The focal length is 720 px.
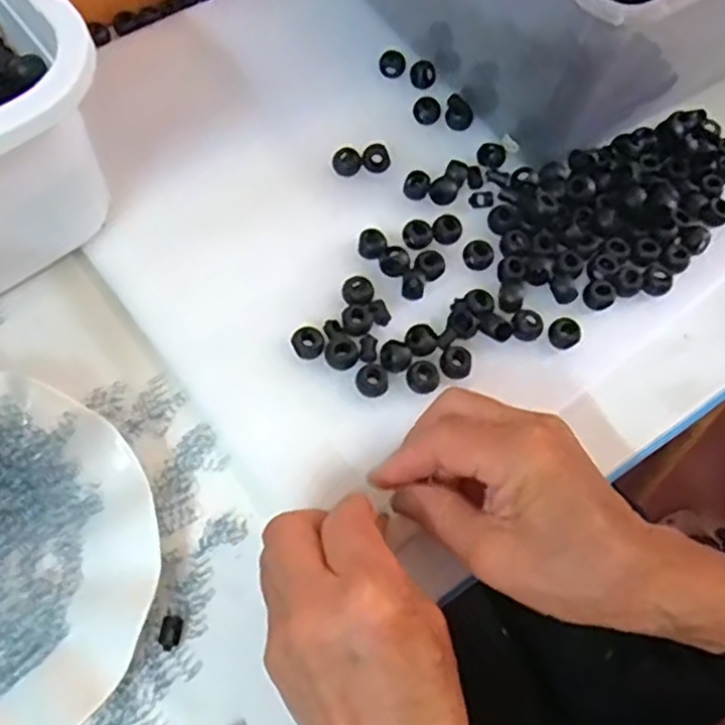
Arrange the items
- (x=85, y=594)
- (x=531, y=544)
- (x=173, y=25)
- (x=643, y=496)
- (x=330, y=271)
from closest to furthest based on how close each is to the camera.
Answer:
(x=531, y=544) < (x=85, y=594) < (x=330, y=271) < (x=173, y=25) < (x=643, y=496)

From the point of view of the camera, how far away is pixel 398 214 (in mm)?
440

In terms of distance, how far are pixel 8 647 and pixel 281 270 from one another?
0.759ft

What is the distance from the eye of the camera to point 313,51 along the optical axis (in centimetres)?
50.2

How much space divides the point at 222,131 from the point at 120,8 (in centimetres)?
13.7

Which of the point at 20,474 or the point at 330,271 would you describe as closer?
the point at 20,474

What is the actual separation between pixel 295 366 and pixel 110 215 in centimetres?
14.5

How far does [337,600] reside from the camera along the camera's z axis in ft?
0.885

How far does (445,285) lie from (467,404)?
10.7cm

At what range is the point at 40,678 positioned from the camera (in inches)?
12.54

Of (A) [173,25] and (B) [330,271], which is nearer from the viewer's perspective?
(B) [330,271]

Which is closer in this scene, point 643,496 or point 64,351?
point 64,351

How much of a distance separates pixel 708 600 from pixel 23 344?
0.360 meters

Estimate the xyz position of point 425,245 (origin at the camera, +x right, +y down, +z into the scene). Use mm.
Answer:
(37, -70, 432)

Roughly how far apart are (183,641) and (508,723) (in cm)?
27.2

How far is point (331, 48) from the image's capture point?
0.504 meters

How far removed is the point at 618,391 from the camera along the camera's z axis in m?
0.412

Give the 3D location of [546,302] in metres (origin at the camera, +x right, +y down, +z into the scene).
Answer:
(0.105, -0.034, 0.415)

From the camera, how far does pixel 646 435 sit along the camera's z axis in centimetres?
40.6

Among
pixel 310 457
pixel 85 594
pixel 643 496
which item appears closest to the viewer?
pixel 85 594

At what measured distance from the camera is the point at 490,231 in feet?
1.437

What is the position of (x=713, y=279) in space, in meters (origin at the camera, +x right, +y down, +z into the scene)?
(0.215, -0.051, 0.445)

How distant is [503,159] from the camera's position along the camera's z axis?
0.460m
